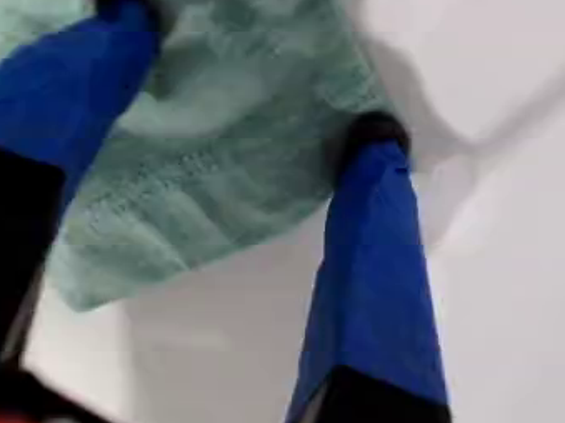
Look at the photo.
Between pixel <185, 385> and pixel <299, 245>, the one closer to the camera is pixel <299, 245>.
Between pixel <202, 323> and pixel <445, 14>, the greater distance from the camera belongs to pixel <202, 323>.
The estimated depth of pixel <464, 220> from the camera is 19 centimetres.
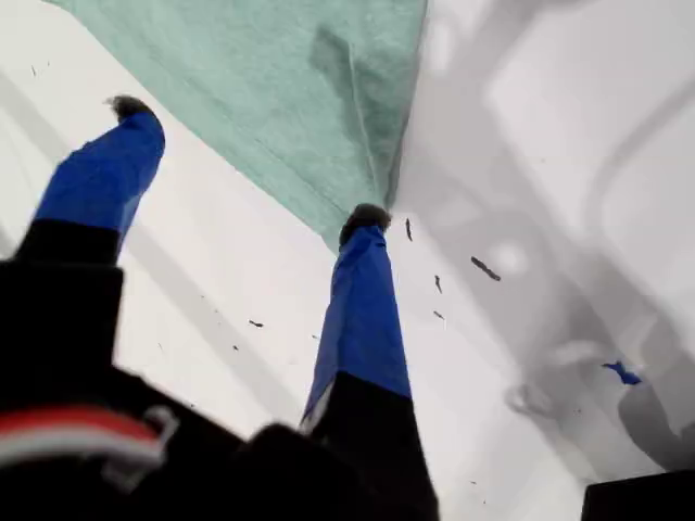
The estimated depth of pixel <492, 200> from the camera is 23 centimetres.
